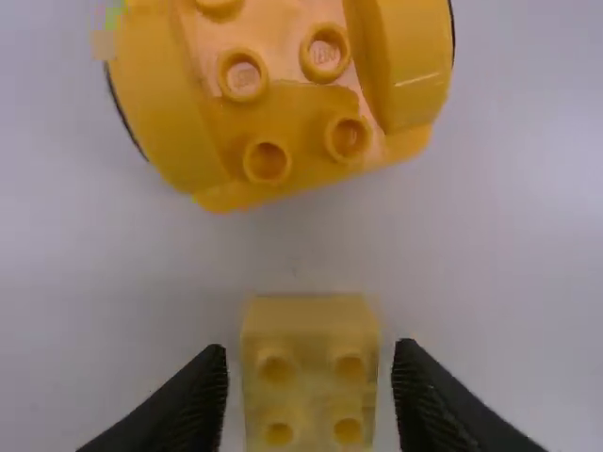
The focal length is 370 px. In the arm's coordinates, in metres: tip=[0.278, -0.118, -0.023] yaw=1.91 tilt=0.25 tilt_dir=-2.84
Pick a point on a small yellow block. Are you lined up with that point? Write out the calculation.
Small yellow block: pixel (309, 325)
Spot straight below the gripper: (311, 362)
Offset right in the picture ≈ 0.000 m
Offset up in the picture ≈ 0.014 m
Picture right, in the arm's axes = (cos(yaw), sin(yaw)) = (cos(1.91), sin(1.91)) = (-0.333, 0.943)
Picture up, in the arm's axes = (-sin(yaw), cos(yaw)) = (-0.943, -0.333)
Move = offset right × picture right + offset up × picture up = 0.000 × (-0.333, 0.943) + 0.014 × (-0.943, -0.333) = (-0.013, -0.005) m
New position = tip + move = (0.278, -0.118) + (-0.013, -0.005) = (0.265, -0.123) m
Length of the move = √((-0.013)² + (-0.005)²) = 0.014 m
Lined up (within 0.02 m)? 0.014 < 0.02, so yes
